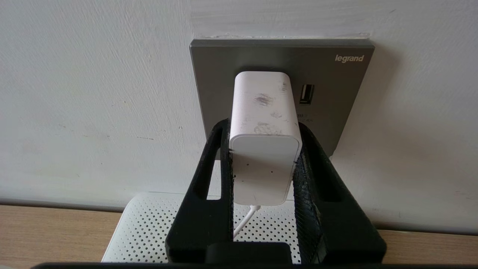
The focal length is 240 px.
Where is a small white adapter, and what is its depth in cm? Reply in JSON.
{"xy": [263, 111], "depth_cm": 10.5}
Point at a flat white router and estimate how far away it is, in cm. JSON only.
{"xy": [149, 228], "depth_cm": 22.6}
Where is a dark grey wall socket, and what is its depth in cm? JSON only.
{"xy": [335, 93], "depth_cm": 13.1}
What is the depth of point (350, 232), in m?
0.070
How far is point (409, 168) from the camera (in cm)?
18.2
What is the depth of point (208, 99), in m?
0.141
